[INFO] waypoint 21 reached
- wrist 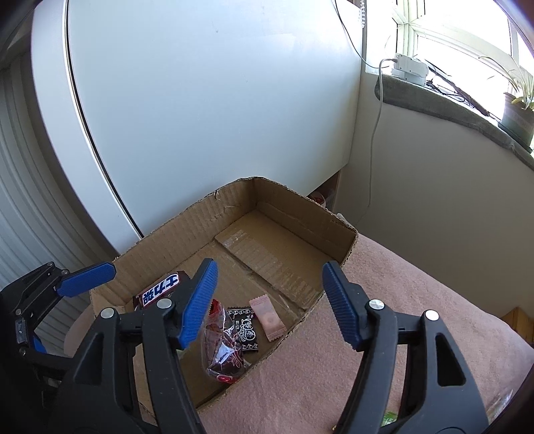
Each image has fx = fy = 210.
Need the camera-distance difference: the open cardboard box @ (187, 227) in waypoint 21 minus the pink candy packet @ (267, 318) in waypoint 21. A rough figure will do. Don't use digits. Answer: four centimetres
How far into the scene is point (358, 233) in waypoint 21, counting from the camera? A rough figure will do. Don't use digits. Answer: nineteen centimetres
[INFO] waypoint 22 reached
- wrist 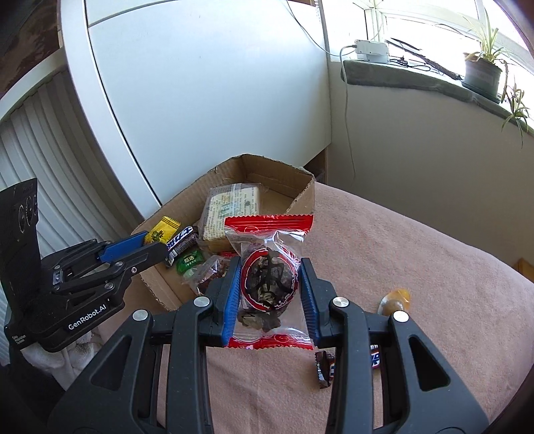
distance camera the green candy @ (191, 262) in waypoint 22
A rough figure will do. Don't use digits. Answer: twenty-seven centimetres
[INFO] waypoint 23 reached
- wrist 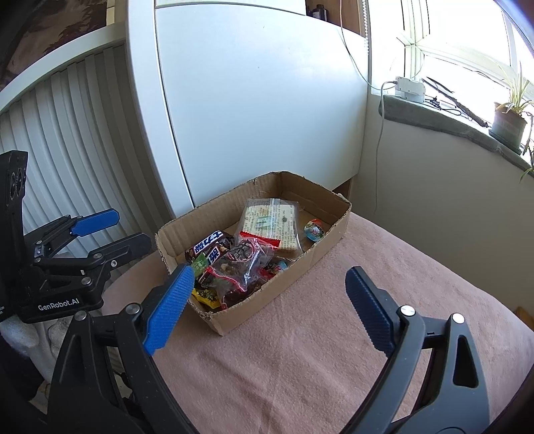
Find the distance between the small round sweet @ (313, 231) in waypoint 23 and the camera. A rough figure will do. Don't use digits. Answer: thirty-one centimetres
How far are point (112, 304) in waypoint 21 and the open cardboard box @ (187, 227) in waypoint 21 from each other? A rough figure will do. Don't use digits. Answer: fourteen centimetres
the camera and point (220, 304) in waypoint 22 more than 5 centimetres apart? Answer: yes
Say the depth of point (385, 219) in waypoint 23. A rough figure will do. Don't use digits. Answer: sixty-nine centimetres
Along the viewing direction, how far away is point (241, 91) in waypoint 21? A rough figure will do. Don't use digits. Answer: twenty-four centimetres
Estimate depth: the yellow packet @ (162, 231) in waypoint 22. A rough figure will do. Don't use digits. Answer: seventeen centimetres
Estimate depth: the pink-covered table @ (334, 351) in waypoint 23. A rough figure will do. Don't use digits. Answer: eighteen centimetres
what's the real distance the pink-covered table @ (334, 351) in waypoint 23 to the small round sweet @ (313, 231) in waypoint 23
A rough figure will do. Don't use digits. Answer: eighteen centimetres
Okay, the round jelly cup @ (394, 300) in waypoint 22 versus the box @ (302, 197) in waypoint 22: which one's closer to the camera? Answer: the round jelly cup
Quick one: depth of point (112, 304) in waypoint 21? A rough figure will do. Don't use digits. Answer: seventeen centimetres
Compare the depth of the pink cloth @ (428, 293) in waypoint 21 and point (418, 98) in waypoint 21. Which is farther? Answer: point (418, 98) in waypoint 21
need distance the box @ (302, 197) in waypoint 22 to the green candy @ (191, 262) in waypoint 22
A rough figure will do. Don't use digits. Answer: eighteen centimetres
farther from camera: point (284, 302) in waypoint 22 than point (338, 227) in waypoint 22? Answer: no
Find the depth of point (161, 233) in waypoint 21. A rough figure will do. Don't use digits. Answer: twenty-one centimetres
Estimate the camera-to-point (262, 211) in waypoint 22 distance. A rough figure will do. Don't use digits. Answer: thirty-three centimetres
